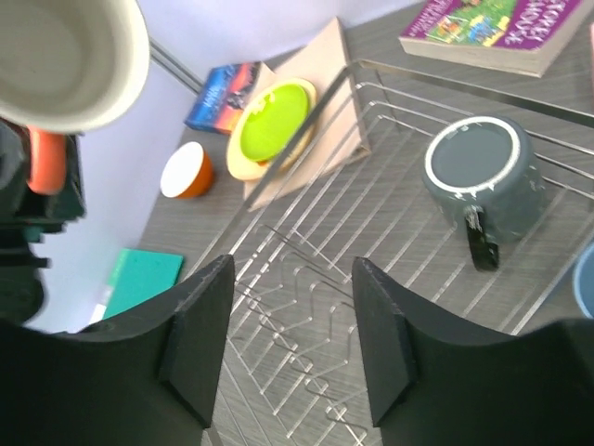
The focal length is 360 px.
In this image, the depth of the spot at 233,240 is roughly 60 cm.
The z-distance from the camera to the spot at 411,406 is 7 cm.
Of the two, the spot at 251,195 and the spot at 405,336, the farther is the spot at 251,195.
